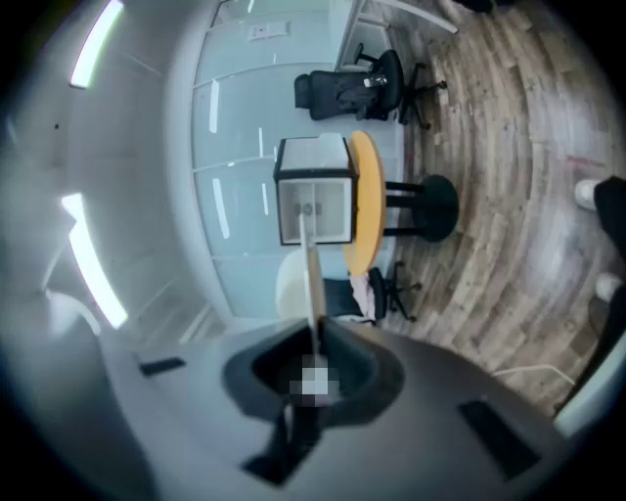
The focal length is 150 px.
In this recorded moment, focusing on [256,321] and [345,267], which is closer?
[345,267]

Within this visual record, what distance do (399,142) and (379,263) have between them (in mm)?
1414

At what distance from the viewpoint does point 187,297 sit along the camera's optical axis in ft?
6.38

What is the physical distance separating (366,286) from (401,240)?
2.089ft

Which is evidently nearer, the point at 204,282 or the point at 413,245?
the point at 413,245

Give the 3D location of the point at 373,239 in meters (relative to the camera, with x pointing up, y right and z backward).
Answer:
(0.038, 0.257, -0.628)

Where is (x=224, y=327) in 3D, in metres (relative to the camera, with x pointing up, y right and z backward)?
(-1.365, -1.557, -2.118)

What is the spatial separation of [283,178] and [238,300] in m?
1.95

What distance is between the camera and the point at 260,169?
4.371ft

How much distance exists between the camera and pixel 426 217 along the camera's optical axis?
3.404ft

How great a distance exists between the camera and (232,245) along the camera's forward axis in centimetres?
163.7

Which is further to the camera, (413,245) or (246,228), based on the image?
(246,228)

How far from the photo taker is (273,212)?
1.50 metres

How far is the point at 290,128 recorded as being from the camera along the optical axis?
1.18m

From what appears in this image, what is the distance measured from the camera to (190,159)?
1.22 metres

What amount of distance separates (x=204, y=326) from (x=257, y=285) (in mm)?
1230

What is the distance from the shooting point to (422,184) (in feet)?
3.54

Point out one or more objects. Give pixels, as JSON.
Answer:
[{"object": "plate", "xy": [308, 265]}]
